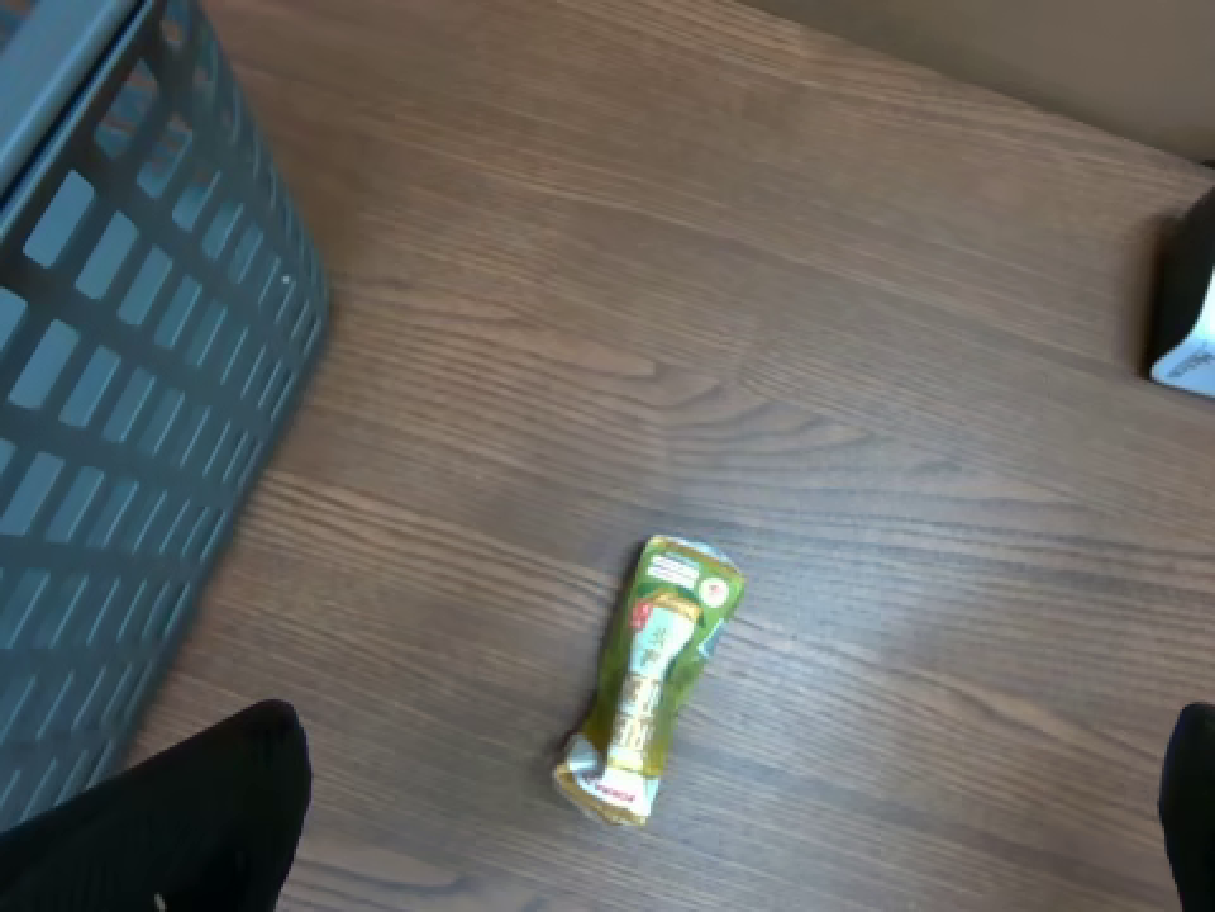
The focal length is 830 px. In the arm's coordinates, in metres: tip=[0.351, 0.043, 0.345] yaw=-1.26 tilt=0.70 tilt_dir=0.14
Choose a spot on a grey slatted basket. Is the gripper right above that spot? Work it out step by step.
Grey slatted basket: pixel (120, 295)
Where the gripper would land: (630, 680)
Gap right in the image ~ -0.167 m
Gap up in the image ~ 0.119 m
Image right, in the arm's axes = (cos(yaw), sin(yaw)) = (cos(-1.26), sin(-1.26)) = (0.306, -0.952)
Image up, in the arm's axes = (-sin(yaw), cos(yaw)) = (0.952, 0.306)
Move = gap right * image right + gap up * image up = -0.167 * (0.306, -0.952) + 0.119 * (0.952, 0.306) = (0.062, 0.195) m
Goal = tip + move = (0.351, 0.043) + (0.062, 0.195) = (0.413, 0.238) m
Length of the move = sqrt(0.062**2 + 0.195**2) = 0.205 m
Lined up (within 0.02 m)? 0.205 >= 0.02, so no
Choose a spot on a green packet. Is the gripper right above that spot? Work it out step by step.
Green packet: pixel (682, 596)
Where the gripper would land: (630, 680)
Gap right in the image ~ 0.023 m
Gap up in the image ~ 0.039 m
Image right, in the arm's axes = (cos(yaw), sin(yaw)) = (cos(-1.26), sin(-1.26)) = (0.306, -0.952)
Image up, in the arm's axes = (-sin(yaw), cos(yaw)) = (0.952, 0.306)
Move = gap right * image right + gap up * image up = 0.023 * (0.306, -0.952) + 0.039 * (0.952, 0.306) = (0.044, -0.010) m
Goal = tip + move = (0.351, 0.043) + (0.044, -0.010) = (0.395, 0.033) m
Length of the move = sqrt(0.044**2 + (-0.010)**2) = 0.045 m
Lined up (within 0.02 m)? 0.045 >= 0.02, so no
